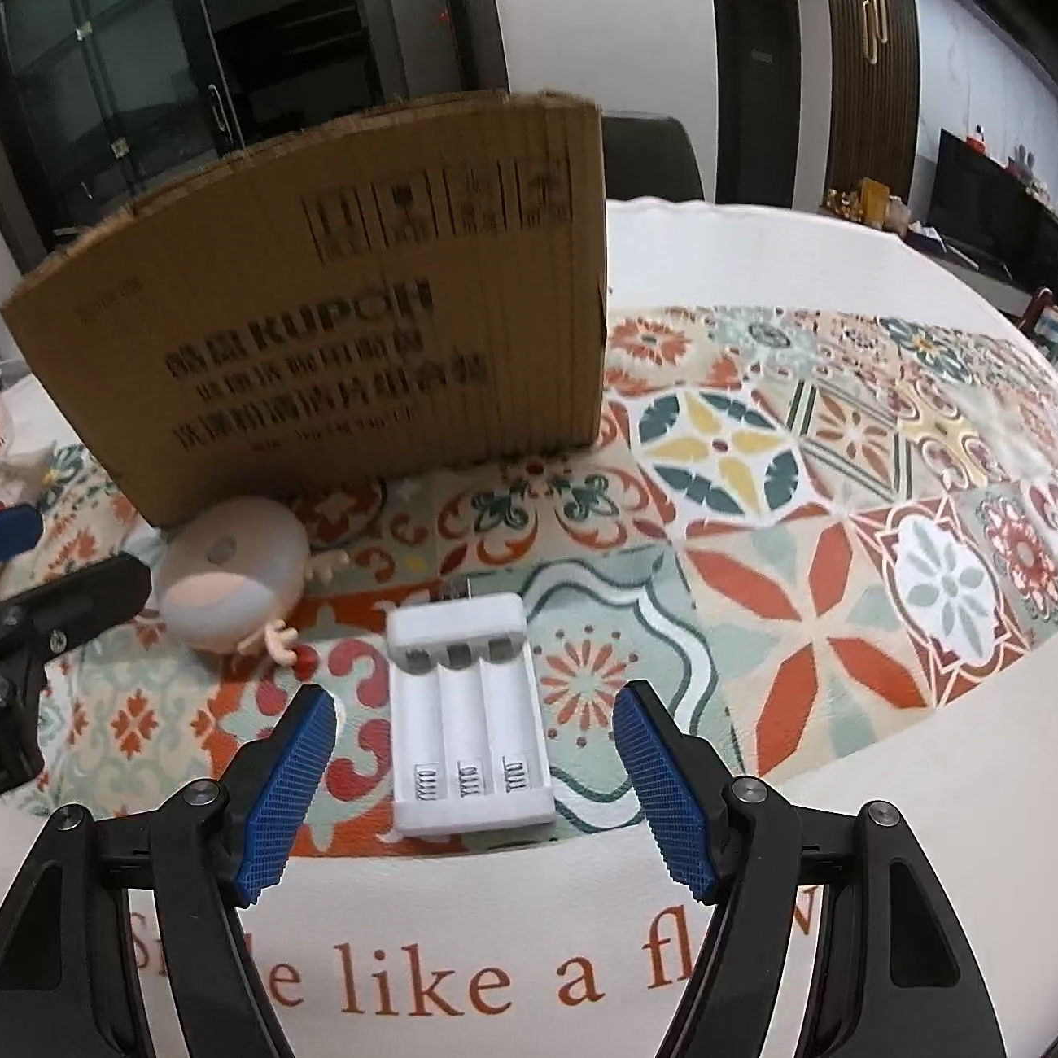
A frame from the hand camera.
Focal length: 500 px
From the camera's viewpoint, the closer of the white battery charger and the toy @ 236,570 is the white battery charger.
The distance between the lens and the cardboard box is 0.146 m.
In reality, the white battery charger is 0.047 m wide.
